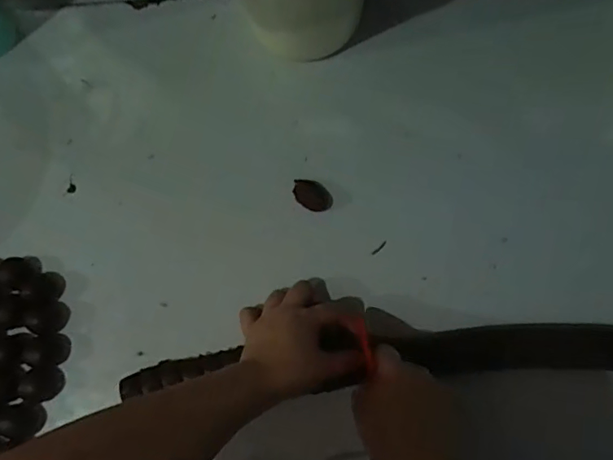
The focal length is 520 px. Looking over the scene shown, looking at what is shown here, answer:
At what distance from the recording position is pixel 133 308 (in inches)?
22.88

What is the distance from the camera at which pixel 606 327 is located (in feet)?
1.77

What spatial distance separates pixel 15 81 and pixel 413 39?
0.49 metres

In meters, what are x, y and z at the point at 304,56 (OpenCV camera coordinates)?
(-0.003, -0.204, 0.617)

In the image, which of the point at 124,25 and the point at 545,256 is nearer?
the point at 545,256

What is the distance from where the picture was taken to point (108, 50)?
2.164ft

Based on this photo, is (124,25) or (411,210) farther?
(124,25)

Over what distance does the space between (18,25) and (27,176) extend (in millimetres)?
209

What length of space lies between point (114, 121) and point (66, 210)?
0.12 metres

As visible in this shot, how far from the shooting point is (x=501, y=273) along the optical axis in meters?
0.57

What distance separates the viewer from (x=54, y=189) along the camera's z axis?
2.029 ft

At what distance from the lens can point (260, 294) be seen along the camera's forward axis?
583 mm

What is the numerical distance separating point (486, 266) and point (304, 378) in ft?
0.80

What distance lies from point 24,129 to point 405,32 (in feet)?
1.54

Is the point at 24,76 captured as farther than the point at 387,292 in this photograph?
Yes

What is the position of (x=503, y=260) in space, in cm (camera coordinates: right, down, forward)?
(21.8, 3.3, 57.3)

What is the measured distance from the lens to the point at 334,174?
0.60m

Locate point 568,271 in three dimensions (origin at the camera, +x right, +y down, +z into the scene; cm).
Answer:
(28.0, 4.5, 55.4)

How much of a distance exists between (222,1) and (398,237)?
0.36 metres

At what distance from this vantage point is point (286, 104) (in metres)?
0.62

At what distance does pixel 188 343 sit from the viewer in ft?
1.86
